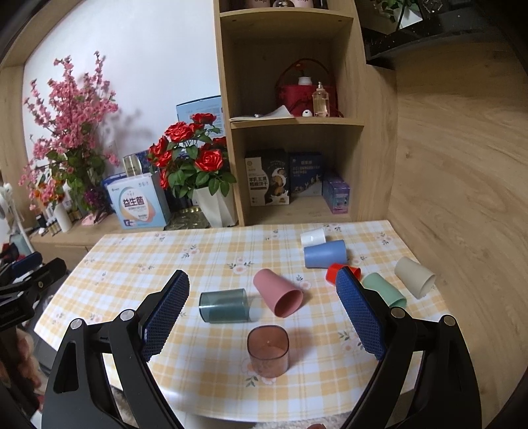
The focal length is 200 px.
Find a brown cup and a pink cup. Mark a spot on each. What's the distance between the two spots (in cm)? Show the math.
Brown cup: pixel (268, 341), depth ≈ 28.8 cm
Pink cup: pixel (284, 291), depth ≈ 36.7 cm
Gap across the image ≈ 7.1 cm
Depth gap = 36.7 − 28.8 = 7.9 cm
Straight-line distance = √(gap across the image² + depth gap²) = √(7.1² + 7.9²) = 10.6 cm
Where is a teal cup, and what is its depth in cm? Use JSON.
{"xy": [373, 282], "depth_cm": 37.7}
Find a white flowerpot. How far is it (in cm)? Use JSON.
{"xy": [218, 209], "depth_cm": 70.5}
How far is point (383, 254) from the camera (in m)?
0.516
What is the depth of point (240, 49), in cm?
66.7
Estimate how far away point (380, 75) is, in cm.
43.2
